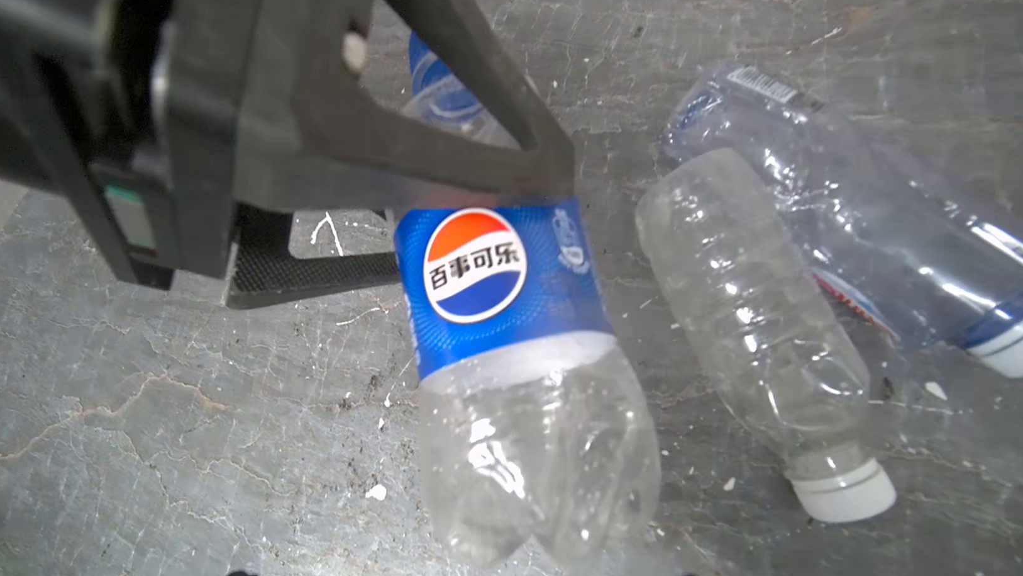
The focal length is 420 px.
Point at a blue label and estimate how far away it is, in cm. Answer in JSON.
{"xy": [497, 274], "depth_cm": 9.9}
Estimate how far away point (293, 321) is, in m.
0.300
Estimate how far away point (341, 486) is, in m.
0.259
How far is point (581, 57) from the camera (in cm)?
30.0
